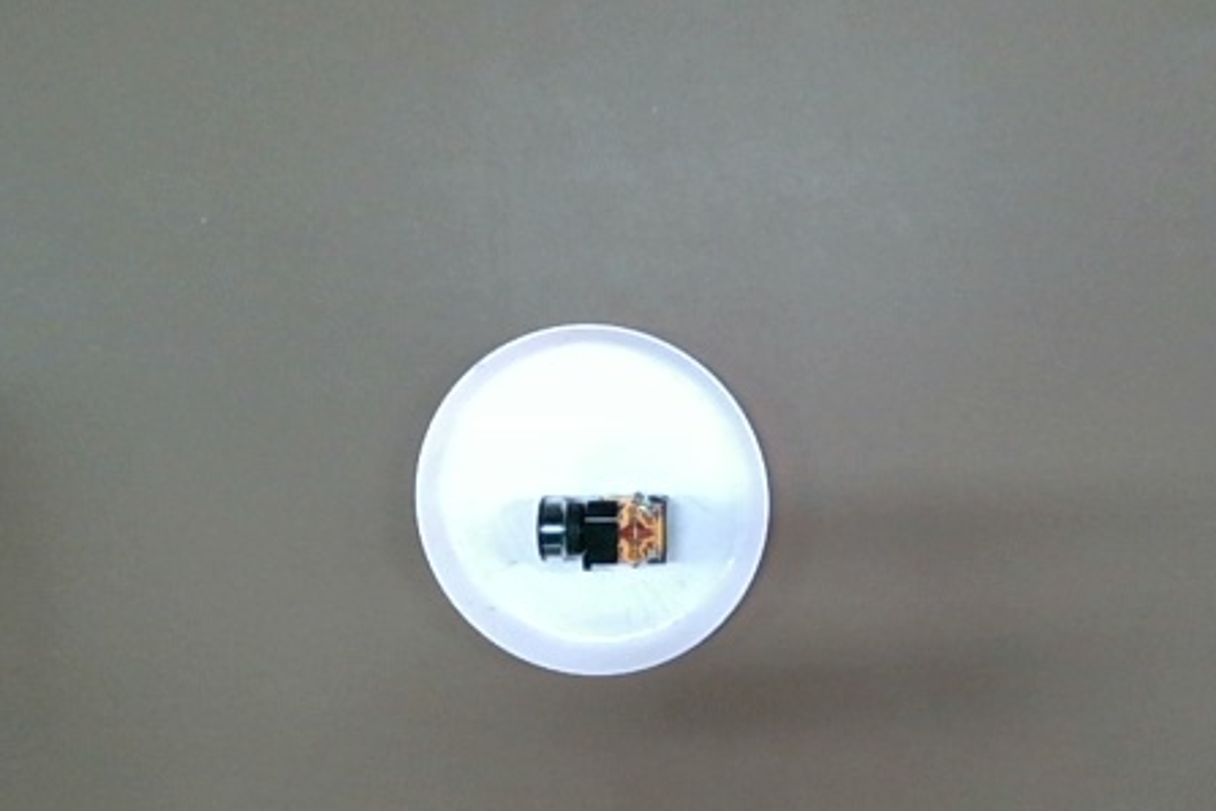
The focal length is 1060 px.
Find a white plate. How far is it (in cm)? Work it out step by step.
Position in the image: (578, 409)
Endpoints: (417, 499), (768, 499)
Size in the image = 768 - 417 = 351 px
True size: about 18.5 cm
Distance from the camera = focal length * true size / size in the image = 1060 * 18.5 / 351 = 55.9 cm
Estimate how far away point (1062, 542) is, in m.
0.562
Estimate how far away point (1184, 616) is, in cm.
56.7
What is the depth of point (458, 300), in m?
0.548
